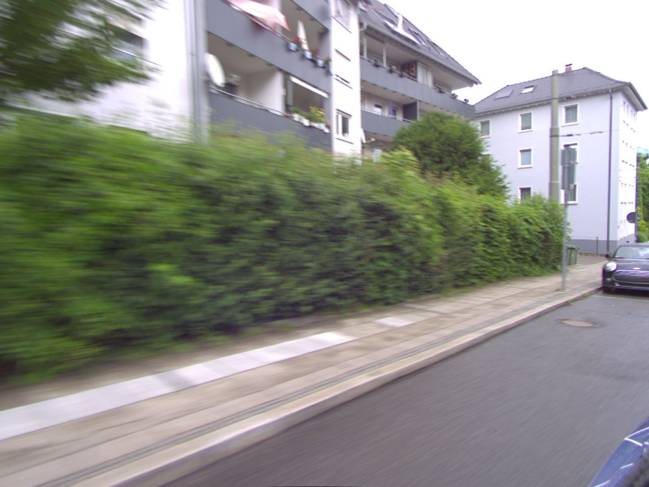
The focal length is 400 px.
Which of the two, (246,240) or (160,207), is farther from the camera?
(246,240)

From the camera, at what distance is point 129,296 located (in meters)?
4.28

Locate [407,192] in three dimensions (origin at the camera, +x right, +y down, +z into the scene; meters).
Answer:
(1.57, -0.93, 7.66)

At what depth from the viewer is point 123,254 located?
4.27m

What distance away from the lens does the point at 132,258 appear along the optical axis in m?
4.32

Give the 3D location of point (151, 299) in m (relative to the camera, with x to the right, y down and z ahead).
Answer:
(-1.98, 0.62, 4.55)

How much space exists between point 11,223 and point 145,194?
119 cm

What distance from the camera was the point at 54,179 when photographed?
397 centimetres

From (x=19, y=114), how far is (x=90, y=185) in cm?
80

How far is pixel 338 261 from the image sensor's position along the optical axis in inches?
265

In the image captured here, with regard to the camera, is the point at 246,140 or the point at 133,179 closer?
the point at 133,179

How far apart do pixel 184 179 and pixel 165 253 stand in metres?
0.87

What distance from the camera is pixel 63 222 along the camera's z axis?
3755 millimetres

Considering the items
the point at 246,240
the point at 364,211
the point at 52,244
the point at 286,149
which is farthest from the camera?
the point at 364,211

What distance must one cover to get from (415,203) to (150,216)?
4.70 m

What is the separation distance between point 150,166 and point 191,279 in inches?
53.6

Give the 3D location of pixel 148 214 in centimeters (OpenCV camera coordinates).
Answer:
(-191, -31, 432)

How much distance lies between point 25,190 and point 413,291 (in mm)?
7362

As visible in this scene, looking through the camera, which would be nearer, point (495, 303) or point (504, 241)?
point (495, 303)

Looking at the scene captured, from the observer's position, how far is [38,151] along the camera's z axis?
3.73 meters

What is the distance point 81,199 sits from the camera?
3816mm

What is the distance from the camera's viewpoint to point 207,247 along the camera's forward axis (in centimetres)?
476

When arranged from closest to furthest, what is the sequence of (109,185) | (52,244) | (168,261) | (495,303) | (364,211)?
1. (52,244)
2. (109,185)
3. (168,261)
4. (364,211)
5. (495,303)
